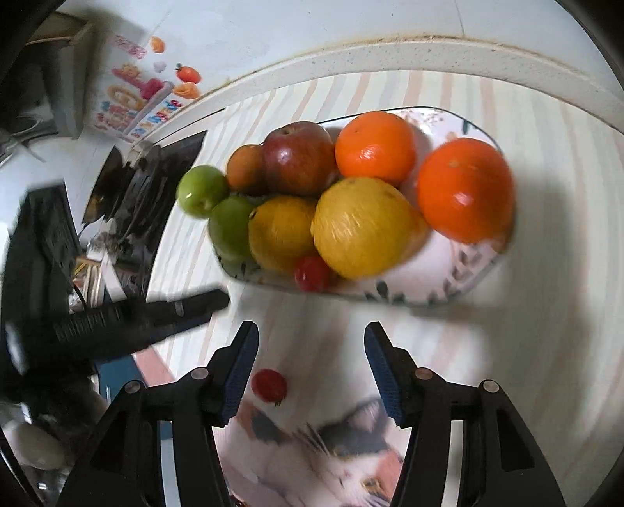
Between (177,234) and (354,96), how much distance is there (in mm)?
311

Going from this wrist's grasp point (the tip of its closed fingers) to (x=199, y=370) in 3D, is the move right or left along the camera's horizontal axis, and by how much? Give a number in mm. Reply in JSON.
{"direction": "left", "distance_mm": 41}

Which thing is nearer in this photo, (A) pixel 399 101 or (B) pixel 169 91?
(A) pixel 399 101

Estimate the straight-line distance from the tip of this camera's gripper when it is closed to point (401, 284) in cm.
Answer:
6.2

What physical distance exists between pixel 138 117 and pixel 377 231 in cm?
78.3

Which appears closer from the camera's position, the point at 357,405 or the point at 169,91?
the point at 357,405

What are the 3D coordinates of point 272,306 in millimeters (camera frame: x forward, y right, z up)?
(205, -33, -35)

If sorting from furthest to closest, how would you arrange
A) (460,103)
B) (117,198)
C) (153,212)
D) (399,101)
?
1. (117,198)
2. (153,212)
3. (399,101)
4. (460,103)

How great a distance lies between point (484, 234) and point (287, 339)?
160 mm

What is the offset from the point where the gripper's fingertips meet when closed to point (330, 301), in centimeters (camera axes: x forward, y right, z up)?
(4.8, 1.3, 1.0)

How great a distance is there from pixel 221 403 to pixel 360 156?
14.0 cm

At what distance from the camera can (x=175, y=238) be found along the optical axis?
334mm

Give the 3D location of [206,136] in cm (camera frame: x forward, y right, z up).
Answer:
(37.2, -19.4, 24.1)

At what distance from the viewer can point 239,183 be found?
190 millimetres

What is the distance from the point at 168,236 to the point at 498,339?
1.436 feet

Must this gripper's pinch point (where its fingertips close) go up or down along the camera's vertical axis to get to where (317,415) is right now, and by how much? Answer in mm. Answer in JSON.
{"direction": "down", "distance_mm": 80}

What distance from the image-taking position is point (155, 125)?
1.730ft

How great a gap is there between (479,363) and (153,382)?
1.433ft

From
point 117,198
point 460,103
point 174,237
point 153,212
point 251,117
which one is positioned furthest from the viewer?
point 117,198

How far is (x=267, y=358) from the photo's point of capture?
196 mm

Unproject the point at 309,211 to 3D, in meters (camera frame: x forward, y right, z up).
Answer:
(0.152, -0.001, 0.034)

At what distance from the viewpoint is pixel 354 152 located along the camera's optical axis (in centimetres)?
13.2

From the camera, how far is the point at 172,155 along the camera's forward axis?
0.45 metres

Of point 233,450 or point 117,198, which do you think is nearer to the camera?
point 233,450

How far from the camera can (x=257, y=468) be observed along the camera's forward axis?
174 mm

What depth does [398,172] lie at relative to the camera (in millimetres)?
130

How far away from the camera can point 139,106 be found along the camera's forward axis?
0.41m
